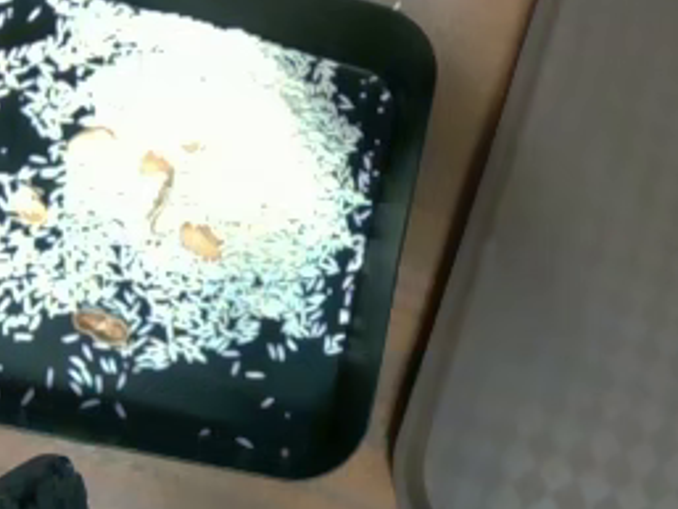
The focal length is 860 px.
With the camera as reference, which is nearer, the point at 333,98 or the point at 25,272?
the point at 25,272

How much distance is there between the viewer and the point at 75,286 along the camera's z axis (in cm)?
33.9

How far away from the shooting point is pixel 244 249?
13.78 inches

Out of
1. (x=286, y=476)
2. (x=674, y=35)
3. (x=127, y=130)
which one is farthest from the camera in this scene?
(x=674, y=35)

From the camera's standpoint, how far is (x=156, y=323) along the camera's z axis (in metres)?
0.341

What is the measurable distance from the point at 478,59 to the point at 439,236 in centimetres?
8.8

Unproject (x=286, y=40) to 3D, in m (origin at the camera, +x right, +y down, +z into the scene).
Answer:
(-0.022, -0.093, 0.371)

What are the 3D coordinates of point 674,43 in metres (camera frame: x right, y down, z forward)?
(0.167, -0.105, 0.405)

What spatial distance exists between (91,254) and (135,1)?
0.109m

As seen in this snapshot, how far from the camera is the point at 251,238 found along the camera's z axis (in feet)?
1.152

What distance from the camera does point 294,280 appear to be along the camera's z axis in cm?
35.2

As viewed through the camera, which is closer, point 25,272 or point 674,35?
point 25,272

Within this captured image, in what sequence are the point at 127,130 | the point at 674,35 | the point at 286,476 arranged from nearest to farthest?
the point at 286,476 → the point at 127,130 → the point at 674,35

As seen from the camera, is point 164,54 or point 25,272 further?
point 164,54

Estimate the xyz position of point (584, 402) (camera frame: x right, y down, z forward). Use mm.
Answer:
(104, 62, 358)

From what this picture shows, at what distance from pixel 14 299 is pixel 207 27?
0.134 meters

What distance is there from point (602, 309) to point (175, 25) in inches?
8.72

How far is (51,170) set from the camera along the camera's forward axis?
0.347 meters

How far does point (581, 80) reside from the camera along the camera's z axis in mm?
393

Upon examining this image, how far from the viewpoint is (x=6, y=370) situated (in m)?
0.330

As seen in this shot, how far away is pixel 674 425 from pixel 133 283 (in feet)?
0.763

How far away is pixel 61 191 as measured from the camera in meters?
0.346

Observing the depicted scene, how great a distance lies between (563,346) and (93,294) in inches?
7.53
